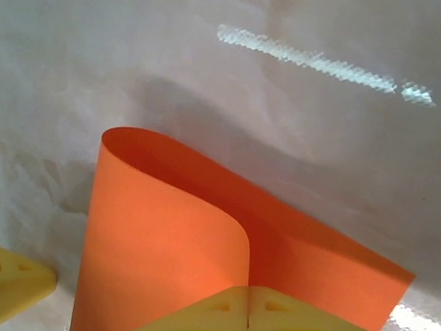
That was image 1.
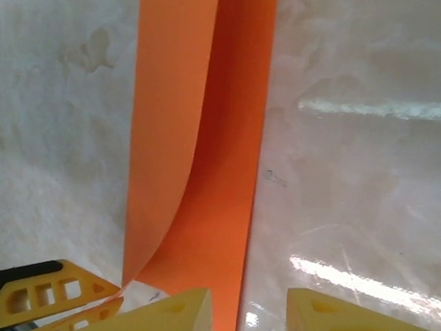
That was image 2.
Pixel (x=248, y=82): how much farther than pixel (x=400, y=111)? 45 mm
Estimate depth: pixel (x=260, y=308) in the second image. 184 mm
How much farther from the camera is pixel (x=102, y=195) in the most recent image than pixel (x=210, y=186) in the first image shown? 165 mm
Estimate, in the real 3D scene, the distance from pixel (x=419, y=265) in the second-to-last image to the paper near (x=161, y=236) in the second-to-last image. 71 mm
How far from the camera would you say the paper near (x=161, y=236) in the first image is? 114 mm
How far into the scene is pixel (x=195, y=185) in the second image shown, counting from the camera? 205 mm
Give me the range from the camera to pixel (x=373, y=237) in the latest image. 138 mm
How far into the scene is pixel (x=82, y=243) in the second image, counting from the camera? 313 mm
